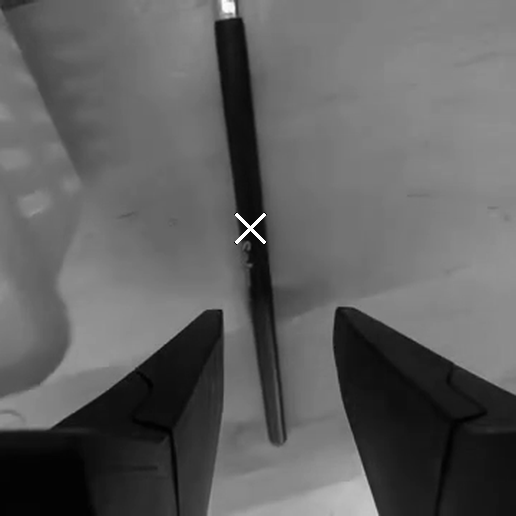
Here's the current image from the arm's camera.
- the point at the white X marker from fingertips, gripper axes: Left: 0.009 m, up: 0.021 m, forward: 0.016 m
